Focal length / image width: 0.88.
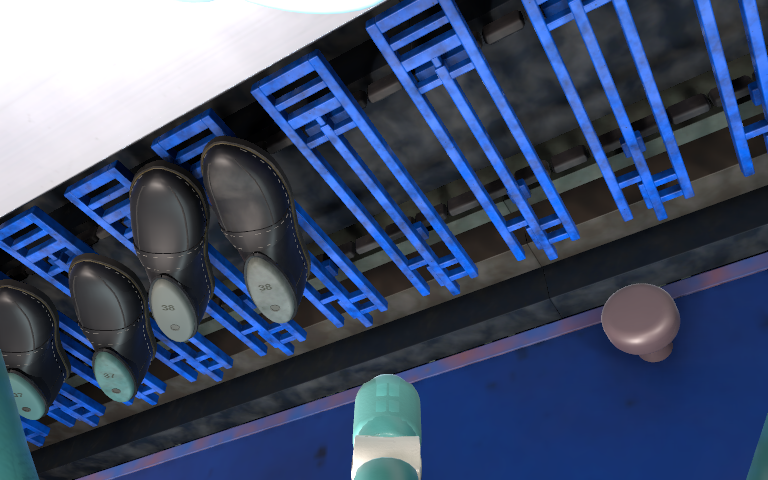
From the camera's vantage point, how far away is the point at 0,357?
0.210 ft

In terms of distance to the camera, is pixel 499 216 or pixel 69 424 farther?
pixel 69 424

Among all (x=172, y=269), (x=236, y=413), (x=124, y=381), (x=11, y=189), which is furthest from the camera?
(x=236, y=413)

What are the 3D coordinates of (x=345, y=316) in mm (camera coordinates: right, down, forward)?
(-60, 118, 1047)

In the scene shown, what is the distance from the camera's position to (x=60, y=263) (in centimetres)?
89.7

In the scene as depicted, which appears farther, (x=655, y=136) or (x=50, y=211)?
(x=50, y=211)

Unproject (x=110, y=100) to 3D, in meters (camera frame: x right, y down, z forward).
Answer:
(-0.228, -0.116, 0.564)

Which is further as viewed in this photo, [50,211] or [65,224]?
[50,211]

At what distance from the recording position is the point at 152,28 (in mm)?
518

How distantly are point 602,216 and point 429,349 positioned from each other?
31.8 cm

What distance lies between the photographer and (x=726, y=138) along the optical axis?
2.843 feet

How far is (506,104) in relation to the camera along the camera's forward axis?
719 mm

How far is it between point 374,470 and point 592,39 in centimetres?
60.4

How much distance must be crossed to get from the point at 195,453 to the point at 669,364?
23.7 cm

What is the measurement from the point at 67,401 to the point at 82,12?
0.849m

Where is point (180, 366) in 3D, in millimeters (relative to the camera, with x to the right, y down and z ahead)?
(-322, 200, 1072)

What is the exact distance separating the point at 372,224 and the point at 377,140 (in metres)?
0.130

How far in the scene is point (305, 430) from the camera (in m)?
0.322

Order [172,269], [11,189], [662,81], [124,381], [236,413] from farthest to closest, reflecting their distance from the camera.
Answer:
[236,413], [124,381], [662,81], [172,269], [11,189]

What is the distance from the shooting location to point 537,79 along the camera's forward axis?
0.858m

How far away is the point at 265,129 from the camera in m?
0.816

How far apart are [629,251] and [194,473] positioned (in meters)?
0.717

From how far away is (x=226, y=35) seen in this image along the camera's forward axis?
1.714ft
